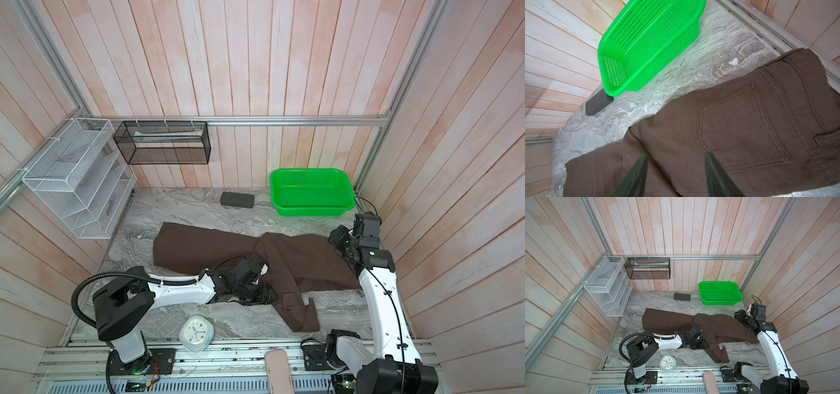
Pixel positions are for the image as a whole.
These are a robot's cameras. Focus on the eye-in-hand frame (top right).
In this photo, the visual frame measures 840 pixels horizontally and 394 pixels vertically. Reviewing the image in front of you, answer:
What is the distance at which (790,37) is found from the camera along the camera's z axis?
0.902 ft

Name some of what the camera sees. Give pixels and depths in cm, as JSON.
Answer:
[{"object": "back pocket", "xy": [745, 126], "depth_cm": 19.5}]

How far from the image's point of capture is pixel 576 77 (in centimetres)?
50.7

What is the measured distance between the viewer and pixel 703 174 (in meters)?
0.200

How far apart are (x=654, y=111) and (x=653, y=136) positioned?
85 millimetres

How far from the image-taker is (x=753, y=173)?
0.570ft

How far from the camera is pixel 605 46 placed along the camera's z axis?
16.86 inches

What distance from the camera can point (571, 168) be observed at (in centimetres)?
53.1

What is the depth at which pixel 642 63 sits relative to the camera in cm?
42.9

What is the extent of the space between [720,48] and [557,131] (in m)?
0.982

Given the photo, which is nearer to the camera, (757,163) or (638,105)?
(757,163)

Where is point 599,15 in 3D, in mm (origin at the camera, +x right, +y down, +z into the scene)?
(-258, -262, 379)

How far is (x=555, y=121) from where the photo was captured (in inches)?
25.51

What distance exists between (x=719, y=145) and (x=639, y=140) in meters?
0.228

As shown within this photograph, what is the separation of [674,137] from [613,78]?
11.66 inches

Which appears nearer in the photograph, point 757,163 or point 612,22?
point 757,163

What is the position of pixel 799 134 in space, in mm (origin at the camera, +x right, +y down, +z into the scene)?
(193, 55, 171)

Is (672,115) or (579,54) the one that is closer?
(672,115)
